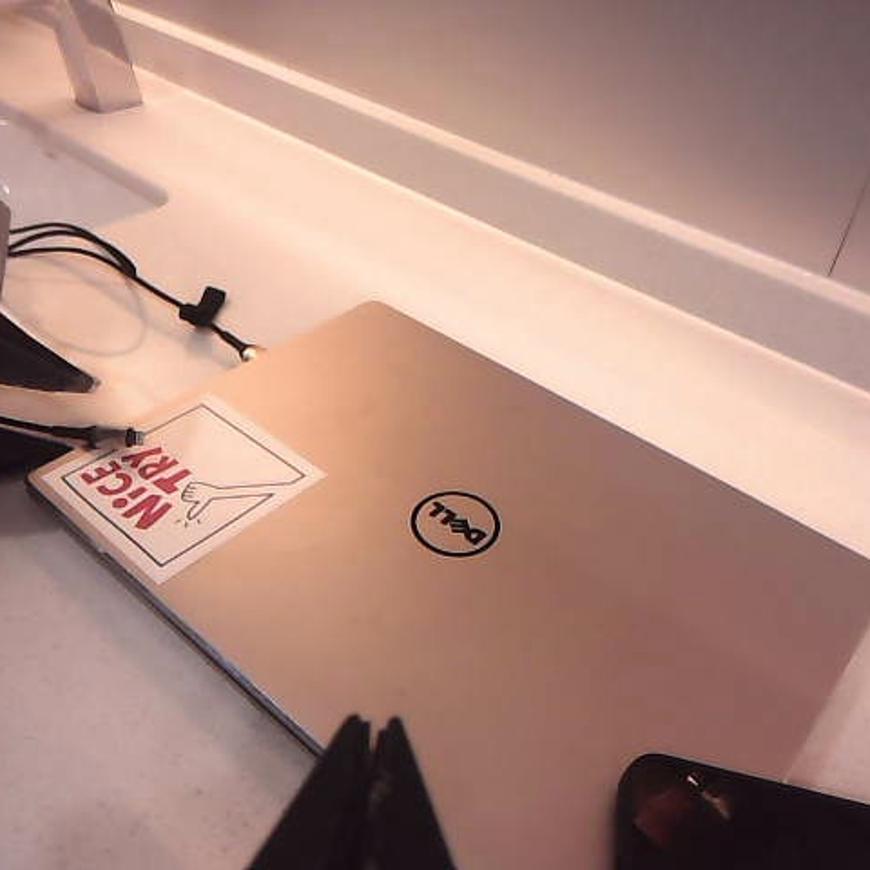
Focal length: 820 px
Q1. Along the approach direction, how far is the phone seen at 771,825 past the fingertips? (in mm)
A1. 104 millimeters

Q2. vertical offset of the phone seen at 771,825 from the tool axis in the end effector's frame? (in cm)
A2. down by 17.0 centimeters

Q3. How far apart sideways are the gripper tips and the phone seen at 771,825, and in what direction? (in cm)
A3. right by 11.0 centimeters

